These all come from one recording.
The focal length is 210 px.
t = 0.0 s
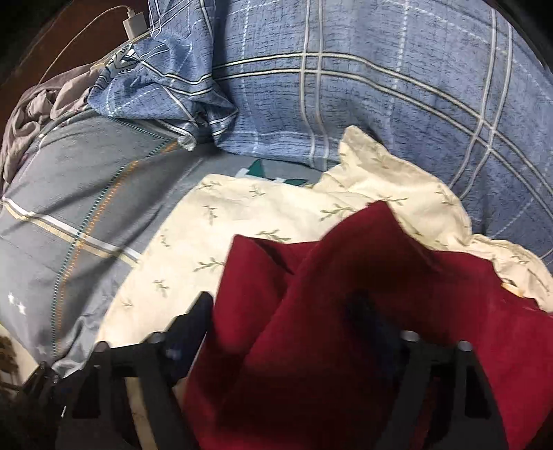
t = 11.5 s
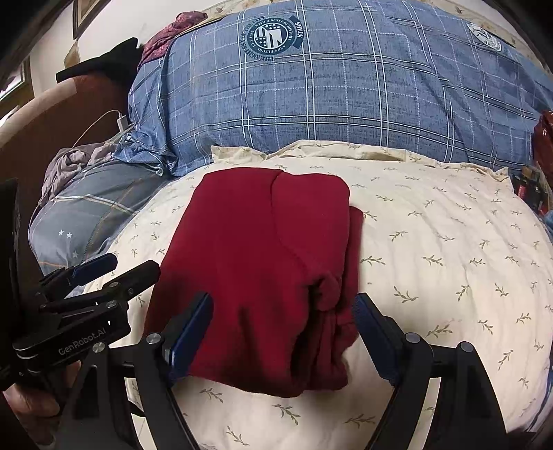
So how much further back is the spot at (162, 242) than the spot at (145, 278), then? 164 mm.
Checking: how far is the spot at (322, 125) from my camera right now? It's about 405 mm away.
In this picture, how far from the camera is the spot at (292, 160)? About 415 mm.
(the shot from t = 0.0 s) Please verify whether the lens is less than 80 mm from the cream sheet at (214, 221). no
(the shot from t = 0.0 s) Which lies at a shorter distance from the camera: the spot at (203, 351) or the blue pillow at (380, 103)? Going with the spot at (203, 351).
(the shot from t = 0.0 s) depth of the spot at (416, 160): Approximately 143 mm.
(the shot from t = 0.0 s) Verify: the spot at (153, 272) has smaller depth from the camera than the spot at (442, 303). no
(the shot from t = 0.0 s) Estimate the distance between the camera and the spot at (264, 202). The spot at (264, 202) sits about 176 mm away.
